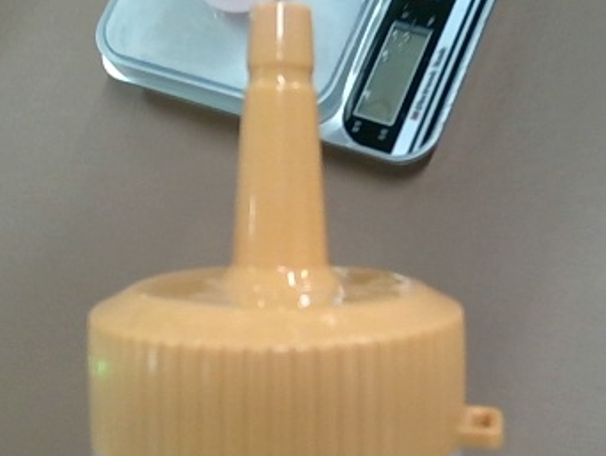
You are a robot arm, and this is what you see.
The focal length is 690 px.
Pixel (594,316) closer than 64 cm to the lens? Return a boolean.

true

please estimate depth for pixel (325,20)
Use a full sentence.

The estimated depth of pixel (325,20) from the camera is 35.8 cm.

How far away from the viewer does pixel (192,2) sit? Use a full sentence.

The depth of pixel (192,2) is 38.4 cm.

